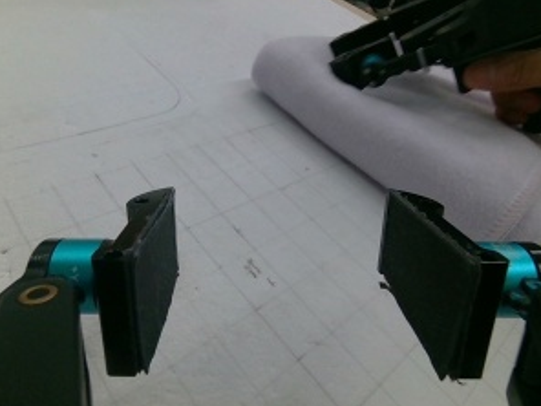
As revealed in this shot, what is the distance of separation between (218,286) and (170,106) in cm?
12.9

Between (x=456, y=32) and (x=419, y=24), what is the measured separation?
4.2cm

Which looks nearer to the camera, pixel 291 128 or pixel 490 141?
pixel 490 141

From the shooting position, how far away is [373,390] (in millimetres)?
146

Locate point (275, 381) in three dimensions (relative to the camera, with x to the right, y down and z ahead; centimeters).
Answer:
(0.1, 6.1, 13.7)

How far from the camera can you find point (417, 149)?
21.2 cm

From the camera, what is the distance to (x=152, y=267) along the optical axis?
82mm

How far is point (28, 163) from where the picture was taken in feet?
0.566

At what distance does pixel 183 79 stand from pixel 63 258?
213mm

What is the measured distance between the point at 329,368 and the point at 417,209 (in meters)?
0.082

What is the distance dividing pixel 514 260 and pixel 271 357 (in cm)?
9.1

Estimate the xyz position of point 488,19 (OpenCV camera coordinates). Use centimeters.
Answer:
(11.2, -9.5, 21.1)

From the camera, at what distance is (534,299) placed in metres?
0.068

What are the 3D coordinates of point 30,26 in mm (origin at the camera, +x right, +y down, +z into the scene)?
(-167, -123, 262)

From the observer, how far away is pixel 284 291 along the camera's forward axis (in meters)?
0.165

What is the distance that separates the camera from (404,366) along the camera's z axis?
0.515 ft

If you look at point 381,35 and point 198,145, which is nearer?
point 198,145

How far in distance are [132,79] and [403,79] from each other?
186 mm

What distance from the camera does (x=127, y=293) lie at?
0.235 feet

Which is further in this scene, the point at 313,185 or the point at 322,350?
the point at 313,185

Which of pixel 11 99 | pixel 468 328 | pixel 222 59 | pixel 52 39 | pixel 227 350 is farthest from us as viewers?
pixel 222 59

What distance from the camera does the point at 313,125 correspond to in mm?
249

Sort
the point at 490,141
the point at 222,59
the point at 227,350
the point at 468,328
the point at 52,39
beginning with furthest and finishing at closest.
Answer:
the point at 222,59
the point at 52,39
the point at 490,141
the point at 227,350
the point at 468,328
